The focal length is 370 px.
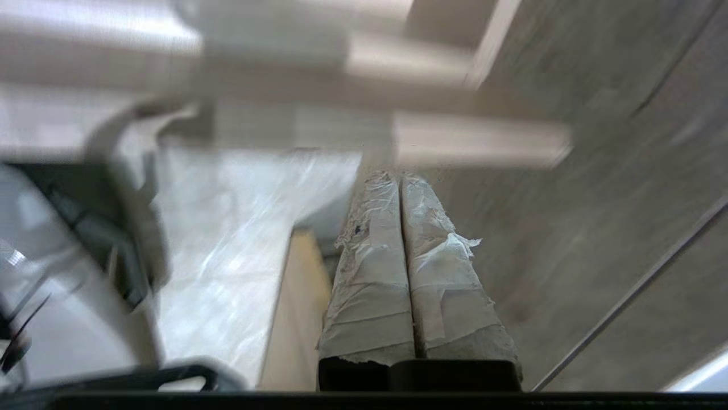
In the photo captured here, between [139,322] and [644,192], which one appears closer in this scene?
[644,192]

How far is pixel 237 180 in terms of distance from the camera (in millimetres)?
691

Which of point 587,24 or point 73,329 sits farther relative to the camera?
point 73,329

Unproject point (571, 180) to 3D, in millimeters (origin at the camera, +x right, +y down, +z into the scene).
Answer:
(192, -23, 342)

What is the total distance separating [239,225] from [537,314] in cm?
59.1

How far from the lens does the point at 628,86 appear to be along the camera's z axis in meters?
0.29

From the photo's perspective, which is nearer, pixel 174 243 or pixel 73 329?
pixel 73 329

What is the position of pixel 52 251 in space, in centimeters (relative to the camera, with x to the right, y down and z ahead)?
(-37.2, 5.5, 42.7)

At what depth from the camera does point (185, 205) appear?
690 mm

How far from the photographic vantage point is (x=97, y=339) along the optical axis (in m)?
0.56

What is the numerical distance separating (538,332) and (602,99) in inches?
9.48

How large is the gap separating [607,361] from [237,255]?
715mm

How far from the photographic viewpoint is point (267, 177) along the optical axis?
71.0 centimetres

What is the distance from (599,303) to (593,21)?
245mm

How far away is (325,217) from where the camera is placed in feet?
2.76

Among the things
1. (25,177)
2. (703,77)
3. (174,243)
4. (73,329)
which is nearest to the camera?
(703,77)

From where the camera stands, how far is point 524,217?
1.312 ft

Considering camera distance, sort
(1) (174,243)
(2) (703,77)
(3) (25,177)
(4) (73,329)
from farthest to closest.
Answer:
1. (1) (174,243)
2. (4) (73,329)
3. (3) (25,177)
4. (2) (703,77)

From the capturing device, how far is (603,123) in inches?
12.10

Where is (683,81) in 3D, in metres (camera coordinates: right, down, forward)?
(0.221, -0.086, 0.253)

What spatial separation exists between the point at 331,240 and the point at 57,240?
55.2cm

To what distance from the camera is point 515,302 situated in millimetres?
419

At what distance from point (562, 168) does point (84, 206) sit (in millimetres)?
533
